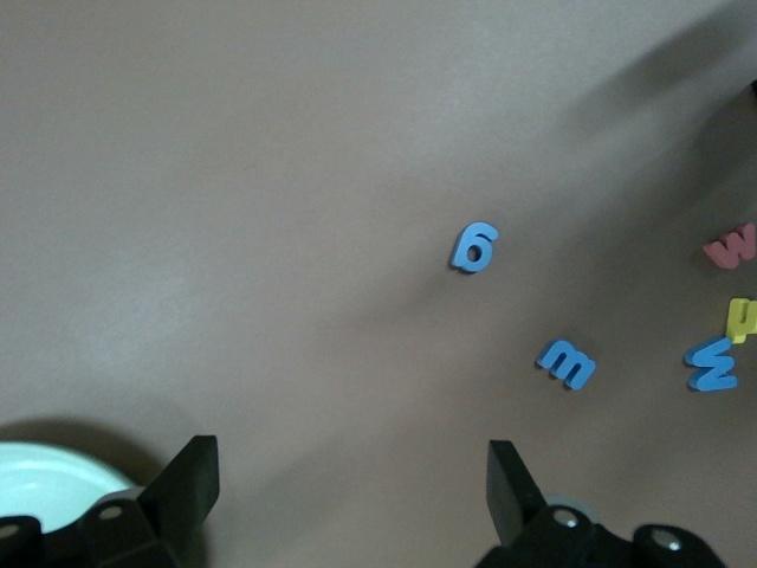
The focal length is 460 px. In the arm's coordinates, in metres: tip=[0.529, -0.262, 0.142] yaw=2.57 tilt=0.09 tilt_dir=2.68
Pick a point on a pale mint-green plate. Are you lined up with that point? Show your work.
Pale mint-green plate: pixel (51, 484)
Spot straight below the gripper: (347, 363)
Gap right in the picture ≈ -0.196 m
Gap up in the picture ≈ -0.071 m
Picture right, in the arm's axes = (cos(yaw), sin(yaw)) = (cos(2.57), sin(2.57)) = (-0.841, 0.541)
Picture up, in the arm's axes = (-sin(yaw), cos(yaw)) = (-0.541, -0.841)
Move = gap right × picture right + gap up × picture up = -0.196 × (-0.841, 0.541) + (-0.071) × (-0.541, -0.841) = (0.203, -0.046) m
Target = tip + move = (0.529, -0.262) + (0.203, -0.046) = (0.732, -0.308) m
Length of the move = √(0.203² + (-0.046)²) = 0.208 m
Lined up (within 0.02 m)? 0.208 ≥ 0.02, so no
